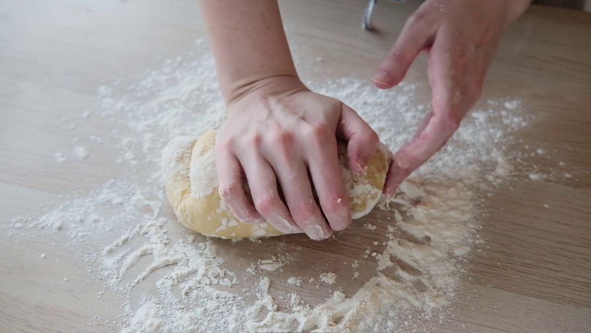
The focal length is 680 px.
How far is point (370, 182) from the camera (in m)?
0.492
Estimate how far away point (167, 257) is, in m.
0.512
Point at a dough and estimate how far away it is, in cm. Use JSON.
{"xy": [211, 206], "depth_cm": 49.5}
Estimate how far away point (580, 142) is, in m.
0.571
